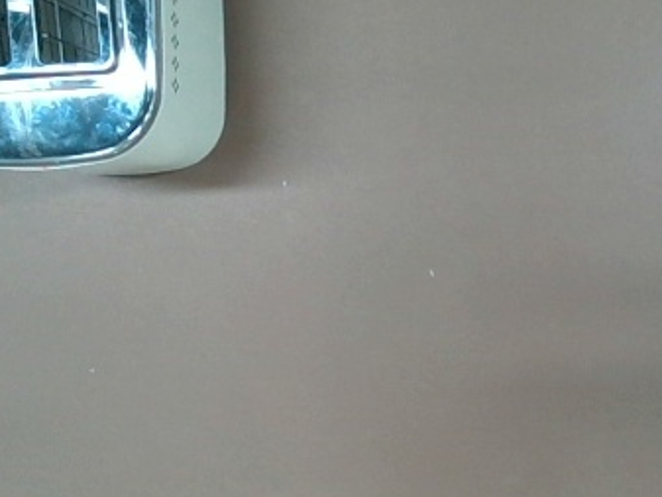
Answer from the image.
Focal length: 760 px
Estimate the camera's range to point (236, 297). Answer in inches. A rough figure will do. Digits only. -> 25
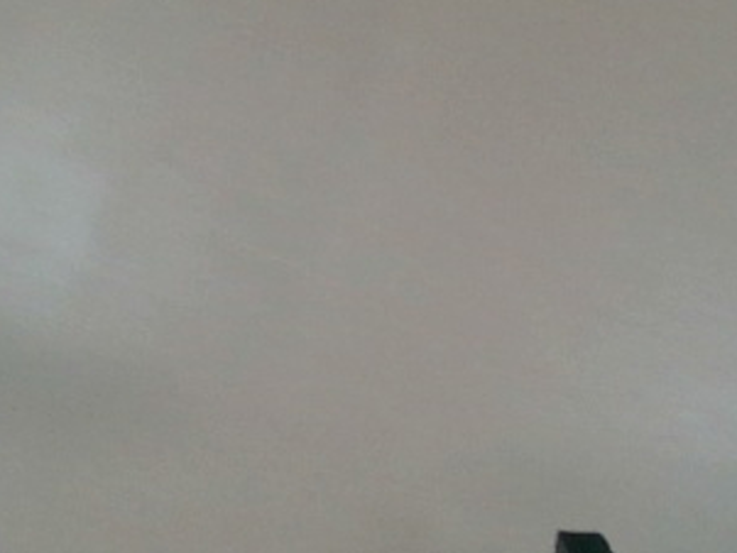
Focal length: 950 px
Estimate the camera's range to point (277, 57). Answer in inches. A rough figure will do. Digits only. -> 17
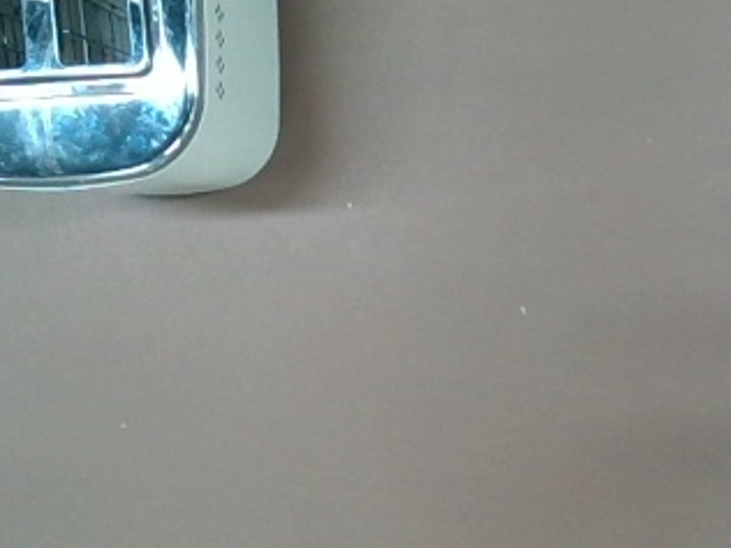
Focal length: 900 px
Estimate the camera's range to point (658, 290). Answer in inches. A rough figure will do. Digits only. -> 24
